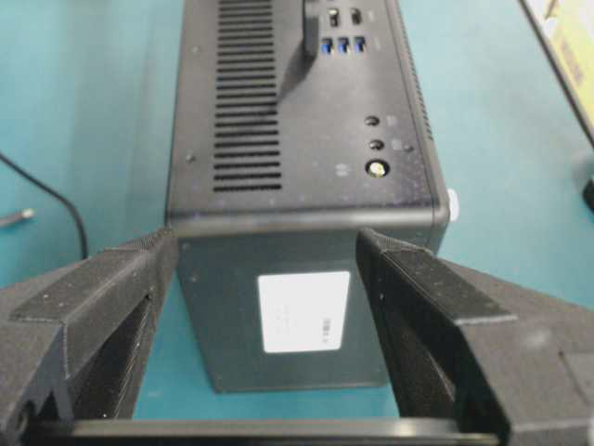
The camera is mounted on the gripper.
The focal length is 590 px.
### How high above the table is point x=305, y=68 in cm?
Its height is 20cm.

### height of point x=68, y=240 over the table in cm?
Its height is 0cm.

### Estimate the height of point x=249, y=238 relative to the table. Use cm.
Its height is 19cm.

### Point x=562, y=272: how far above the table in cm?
It's 0cm up.

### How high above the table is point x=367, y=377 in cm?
It's 3cm up.

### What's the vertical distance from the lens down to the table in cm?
The camera is at 39cm.

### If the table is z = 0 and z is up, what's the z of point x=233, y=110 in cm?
It's 20cm up.

